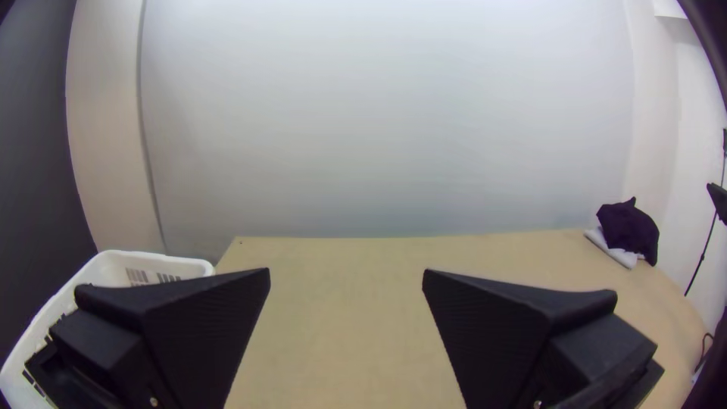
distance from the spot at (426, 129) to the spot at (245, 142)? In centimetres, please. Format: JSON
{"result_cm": 46.4}
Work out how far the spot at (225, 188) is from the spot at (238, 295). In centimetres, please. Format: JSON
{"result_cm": 67.6}
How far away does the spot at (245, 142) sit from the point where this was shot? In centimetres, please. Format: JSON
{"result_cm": 63.0}
